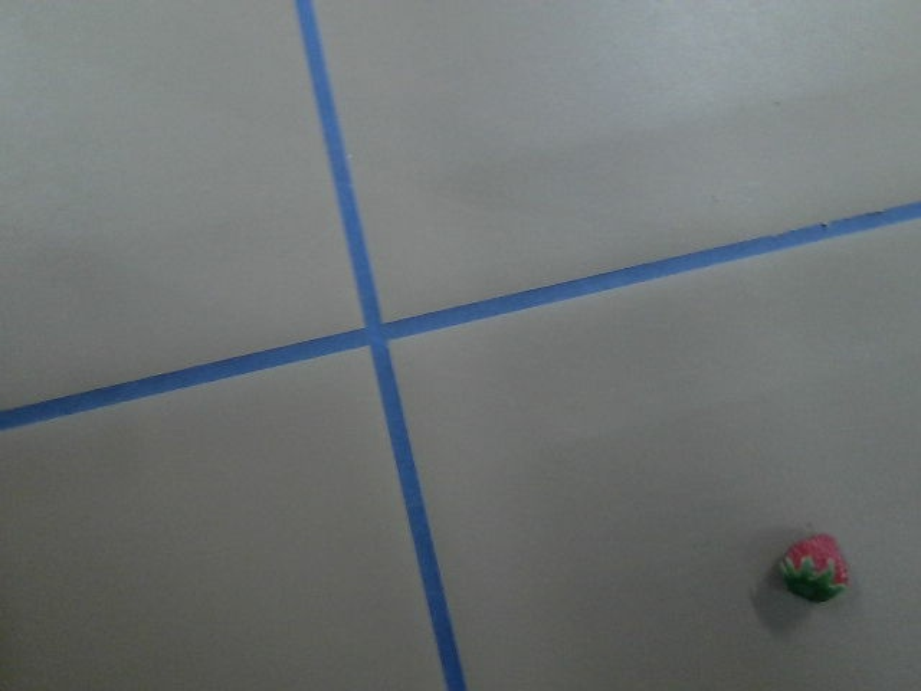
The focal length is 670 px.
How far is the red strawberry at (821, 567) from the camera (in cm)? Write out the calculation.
Actual size ~ 3.1 cm
Endpoints: (786, 581), (844, 558)
Apparent size = sqrt((844 - 786)**2 + (581 - 558)**2) = 62 px
Distance = focal length * actual size / apparent size = 670 * 3.1 / 62 = 33.5 cm
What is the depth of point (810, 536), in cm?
36.6
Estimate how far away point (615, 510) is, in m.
0.36
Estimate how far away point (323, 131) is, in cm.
37.3
